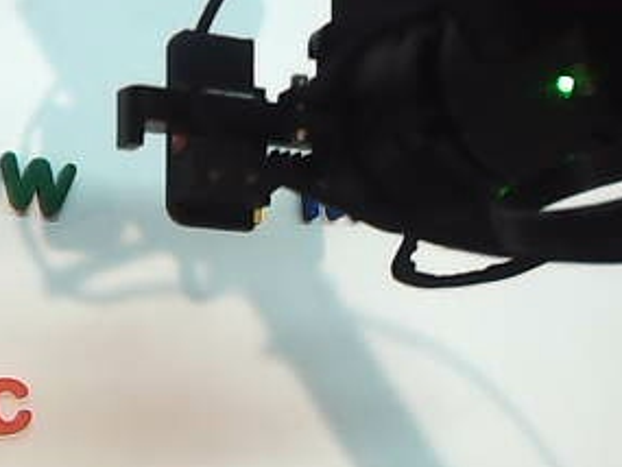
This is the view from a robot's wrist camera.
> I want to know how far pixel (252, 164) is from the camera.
30.1 cm
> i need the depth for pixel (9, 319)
40.4 cm
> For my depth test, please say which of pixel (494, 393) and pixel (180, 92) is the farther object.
Pixel (494, 393)
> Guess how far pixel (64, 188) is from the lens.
42.6 cm
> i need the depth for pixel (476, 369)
51.9 cm
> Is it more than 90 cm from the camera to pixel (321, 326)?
No
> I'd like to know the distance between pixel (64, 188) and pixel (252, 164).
15.4 cm
